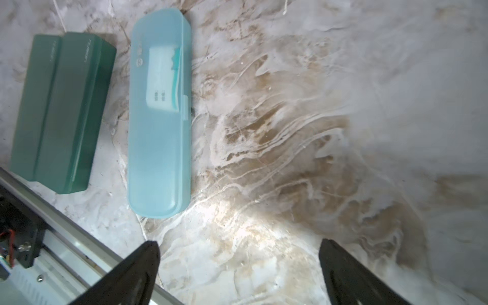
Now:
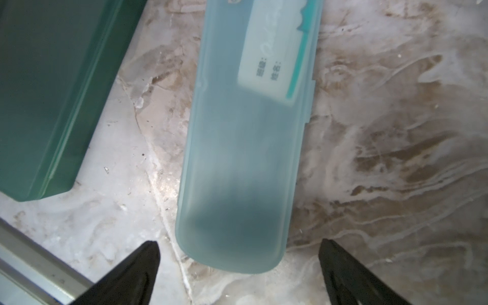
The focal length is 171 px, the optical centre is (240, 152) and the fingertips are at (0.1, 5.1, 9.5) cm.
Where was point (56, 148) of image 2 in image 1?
[73, 164]
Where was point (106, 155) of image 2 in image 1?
[101, 165]
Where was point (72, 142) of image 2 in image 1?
[81, 160]
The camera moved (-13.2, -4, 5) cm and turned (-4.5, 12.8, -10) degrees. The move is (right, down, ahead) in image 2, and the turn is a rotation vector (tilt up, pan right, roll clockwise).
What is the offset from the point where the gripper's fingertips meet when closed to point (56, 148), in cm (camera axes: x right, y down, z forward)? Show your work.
Same point in image 1: (73, 164)
Lens distortion: small
Corrected for the turn = (73, 164) rotated by (4.5, -12.8, 10) degrees = (-24, 110)
Disparity in x = -24 - 56 = -80 px
Pixels from centre = -24 - 240 = -264 px
Depth = (focal length * move right - pixels from centre * move ahead) / disparity = (171 * (-13.2) - (-264) * 5) / (-80) = (-2257.2 - (-1320)) / (-80) = -937.2 / (-80) = 11.7 cm
Right of the camera = (x - centre x) * depth / focal length = (56 - 240) * 11.7 / 171 = -12.6 cm
Down from the camera = (y - centre y) * depth / focal length = (148 - 152) * 11.7 / 171 = -0.3 cm
Offset = (right, down, depth) - fingertips = (-12.6, -0.3, 11.7) - (0.1, 5.1, 9.5) = (-12.7, -5.4, 2.2) cm
Between the fingers? no
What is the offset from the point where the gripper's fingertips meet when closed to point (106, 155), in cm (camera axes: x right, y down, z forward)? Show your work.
Same point in image 1: (101, 165)
Lens distortion: small
Corrected for the turn = (101, 165) rotated by (4.5, -12.8, 10) degrees = (22, 119)
Disparity in x = 22 - 106 = -84 px
Pixels from centre = 22 - 240 = -218 px
Depth = (focal length * move right - pixels from centre * move ahead) / disparity = (171 * (-13.2) - (-218) * 5) / (-84) = (-2257.2 - (-1090)) / (-84) = -1167.2 / (-84) = 13.9 cm
Right of the camera = (x - centre x) * depth / focal length = (106 - 240) * 13.9 / 171 = -10.9 cm
Down from the camera = (y - centre y) * depth / focal length = (155 - 152) * 13.9 / 171 = 0.2 cm
Offset = (right, down, depth) - fingertips = (-10.9, 0.2, 13.9) - (0.1, 5.1, 9.5) = (-11.0, -4.9, 4.4) cm
Between the fingers? no
